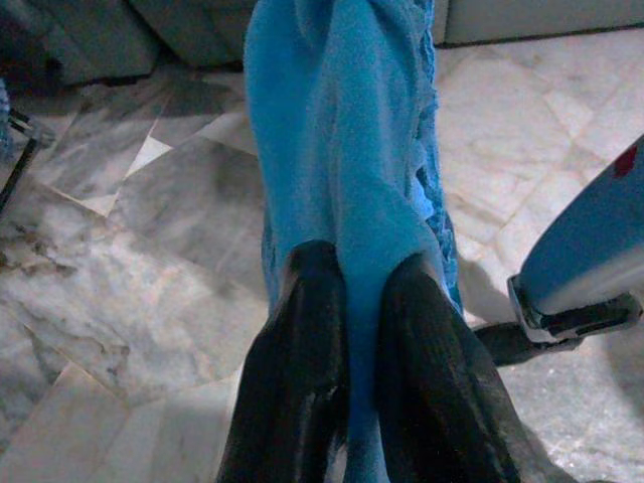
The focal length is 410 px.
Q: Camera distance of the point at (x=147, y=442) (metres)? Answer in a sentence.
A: Relative to the camera, the point at (x=147, y=442) sits at a depth of 0.764 metres.
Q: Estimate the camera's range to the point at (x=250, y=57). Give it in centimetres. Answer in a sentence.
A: From the viewpoint of this photo, the point at (x=250, y=57) is 13.4 centimetres away.
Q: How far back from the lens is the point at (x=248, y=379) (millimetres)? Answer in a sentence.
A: The point at (x=248, y=379) lies at roughly 61 millimetres from the camera.
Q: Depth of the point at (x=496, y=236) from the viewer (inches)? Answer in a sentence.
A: In this image, the depth of the point at (x=496, y=236) is roughly 31.2 inches.
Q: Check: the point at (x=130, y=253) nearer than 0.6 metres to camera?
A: nope
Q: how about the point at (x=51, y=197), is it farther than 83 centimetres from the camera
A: yep
